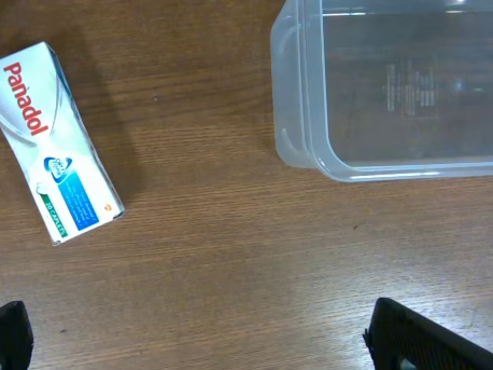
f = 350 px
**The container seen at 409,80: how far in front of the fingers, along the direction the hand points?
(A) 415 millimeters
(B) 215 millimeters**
(B) 215 millimeters

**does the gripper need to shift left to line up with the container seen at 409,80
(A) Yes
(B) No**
(B) No

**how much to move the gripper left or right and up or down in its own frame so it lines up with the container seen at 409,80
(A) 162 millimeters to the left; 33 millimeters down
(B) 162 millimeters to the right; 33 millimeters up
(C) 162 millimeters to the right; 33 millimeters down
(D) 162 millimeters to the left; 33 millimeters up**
(B) 162 millimeters to the right; 33 millimeters up

